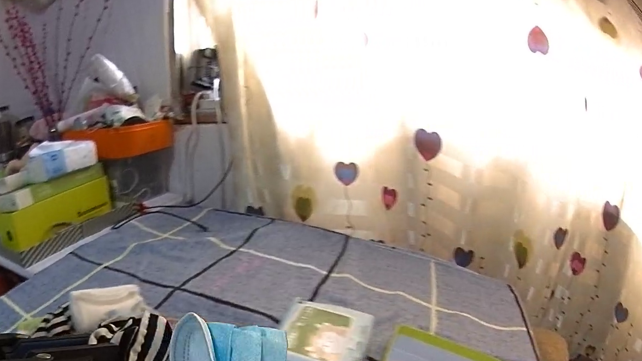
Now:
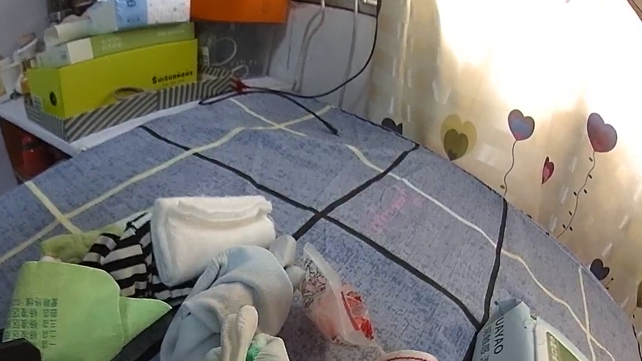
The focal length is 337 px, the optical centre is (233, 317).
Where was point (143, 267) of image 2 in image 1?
[67, 327]
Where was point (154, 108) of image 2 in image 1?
[80, 237]
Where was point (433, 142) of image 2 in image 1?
[288, 212]
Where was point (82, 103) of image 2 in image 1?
[31, 238]
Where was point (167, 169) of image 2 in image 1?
[87, 280]
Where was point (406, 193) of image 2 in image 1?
[249, 259]
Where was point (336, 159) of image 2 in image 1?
[200, 250]
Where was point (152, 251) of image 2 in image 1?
[71, 319]
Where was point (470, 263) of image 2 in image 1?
[292, 291]
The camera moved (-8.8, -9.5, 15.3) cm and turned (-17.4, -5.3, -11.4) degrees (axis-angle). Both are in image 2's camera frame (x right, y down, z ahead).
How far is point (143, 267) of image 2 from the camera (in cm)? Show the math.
Same point in image 1: (67, 327)
Lens distortion: too large to triangulate
Depth by eye ≈ 17.6 cm
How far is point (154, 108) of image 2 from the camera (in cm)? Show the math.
Same point in image 1: (80, 237)
Lens distortion: too large to triangulate
Depth by eye ≈ 42.5 cm
